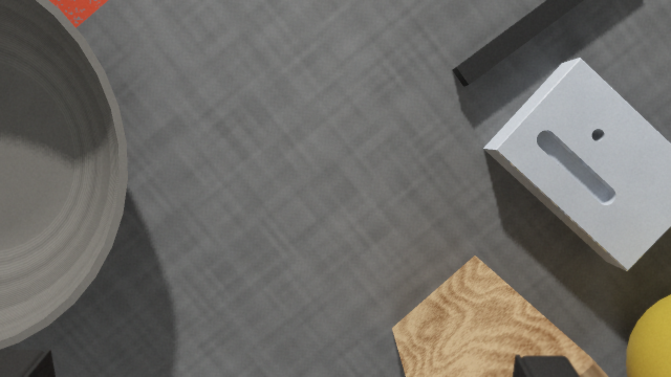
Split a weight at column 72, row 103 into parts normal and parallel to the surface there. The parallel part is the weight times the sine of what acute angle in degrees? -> 34
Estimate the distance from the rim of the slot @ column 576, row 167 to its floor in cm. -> 0.5
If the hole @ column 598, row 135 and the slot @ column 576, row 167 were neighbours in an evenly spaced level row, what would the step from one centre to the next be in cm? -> 1.5
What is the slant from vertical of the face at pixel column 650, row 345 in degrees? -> 2
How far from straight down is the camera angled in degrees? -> 6
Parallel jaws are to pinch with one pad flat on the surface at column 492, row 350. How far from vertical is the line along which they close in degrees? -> 90
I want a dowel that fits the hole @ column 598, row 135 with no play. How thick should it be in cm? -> 0.5
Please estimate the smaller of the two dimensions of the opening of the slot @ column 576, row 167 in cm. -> 0.7
